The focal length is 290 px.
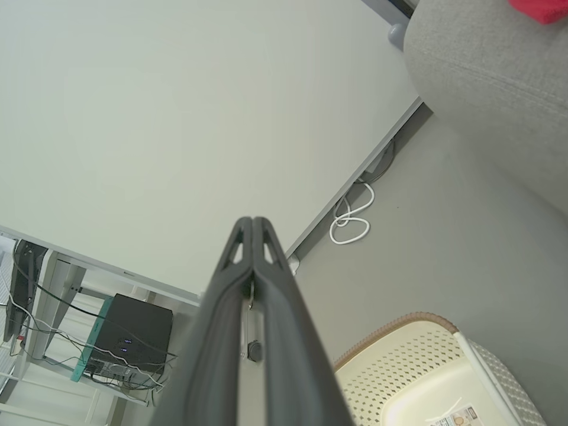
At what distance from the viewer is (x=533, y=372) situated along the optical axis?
16.01 inches

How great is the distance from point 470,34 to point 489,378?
0.34 metres

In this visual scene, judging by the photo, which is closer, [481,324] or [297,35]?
[481,324]

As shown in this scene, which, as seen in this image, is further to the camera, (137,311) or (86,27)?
(137,311)

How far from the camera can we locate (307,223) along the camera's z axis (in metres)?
0.90

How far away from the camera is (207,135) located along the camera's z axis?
2.283 ft

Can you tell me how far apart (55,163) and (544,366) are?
3.371 ft

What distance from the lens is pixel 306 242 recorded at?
1021 mm

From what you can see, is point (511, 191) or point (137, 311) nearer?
point (511, 191)

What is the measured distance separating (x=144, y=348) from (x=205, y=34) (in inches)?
73.10

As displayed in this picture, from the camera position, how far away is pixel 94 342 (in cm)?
154.8

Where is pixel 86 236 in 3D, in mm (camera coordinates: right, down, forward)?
(-594, 71, 810)

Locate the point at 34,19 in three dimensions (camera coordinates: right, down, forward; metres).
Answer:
(-0.498, -0.389, 0.504)

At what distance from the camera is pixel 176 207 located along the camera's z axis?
0.80 metres

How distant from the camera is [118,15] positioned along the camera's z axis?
0.53 m

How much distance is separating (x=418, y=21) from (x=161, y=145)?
0.58m

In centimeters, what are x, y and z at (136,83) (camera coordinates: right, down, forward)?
(-32.8, -28.8, 60.6)

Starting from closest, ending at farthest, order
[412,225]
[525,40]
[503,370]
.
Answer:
[525,40]
[503,370]
[412,225]

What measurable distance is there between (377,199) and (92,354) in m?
1.72

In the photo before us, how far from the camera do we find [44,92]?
0.58 metres

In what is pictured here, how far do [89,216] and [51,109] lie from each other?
302mm

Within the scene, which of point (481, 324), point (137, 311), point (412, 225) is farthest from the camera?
point (137, 311)

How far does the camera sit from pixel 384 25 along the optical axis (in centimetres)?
62.3
